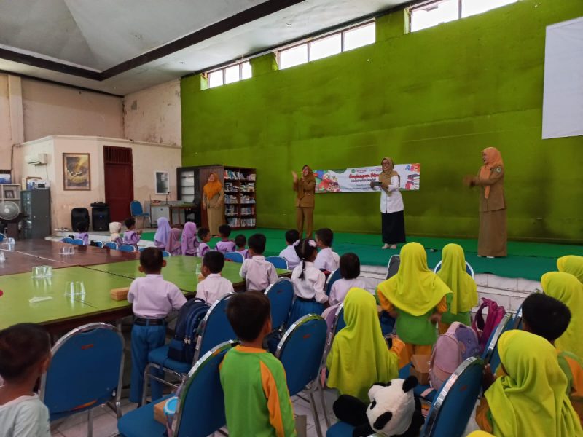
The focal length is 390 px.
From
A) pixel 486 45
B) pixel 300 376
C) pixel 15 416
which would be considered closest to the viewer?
pixel 15 416

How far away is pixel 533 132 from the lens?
257 inches

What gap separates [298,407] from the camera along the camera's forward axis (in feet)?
7.84

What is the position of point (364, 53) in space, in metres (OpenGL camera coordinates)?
(1.59, 3.59, -8.40)

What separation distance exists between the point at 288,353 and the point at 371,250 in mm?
4414

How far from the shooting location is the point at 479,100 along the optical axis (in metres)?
7.06

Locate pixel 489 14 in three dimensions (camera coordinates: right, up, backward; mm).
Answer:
(3519, 3636, -6867)

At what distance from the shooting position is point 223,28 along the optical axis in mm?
8695

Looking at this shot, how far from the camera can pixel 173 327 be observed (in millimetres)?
3865

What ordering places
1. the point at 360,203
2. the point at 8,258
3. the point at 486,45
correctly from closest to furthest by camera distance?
the point at 8,258 < the point at 486,45 < the point at 360,203

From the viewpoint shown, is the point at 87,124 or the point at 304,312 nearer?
the point at 304,312

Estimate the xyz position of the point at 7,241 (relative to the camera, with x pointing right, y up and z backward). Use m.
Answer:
(-4.07, -0.33, -5.53)

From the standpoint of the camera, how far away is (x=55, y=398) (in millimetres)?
1560

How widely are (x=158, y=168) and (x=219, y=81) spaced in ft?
10.8

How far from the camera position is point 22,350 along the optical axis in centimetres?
118

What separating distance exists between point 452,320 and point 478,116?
5.62 m

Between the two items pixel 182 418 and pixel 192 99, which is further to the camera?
pixel 192 99

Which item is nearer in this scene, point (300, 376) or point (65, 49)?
point (300, 376)

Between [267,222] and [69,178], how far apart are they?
18.1 feet

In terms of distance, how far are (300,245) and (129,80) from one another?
11.6 metres

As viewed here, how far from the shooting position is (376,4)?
305 inches

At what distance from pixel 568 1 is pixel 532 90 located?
1.40 metres

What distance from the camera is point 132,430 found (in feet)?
4.85
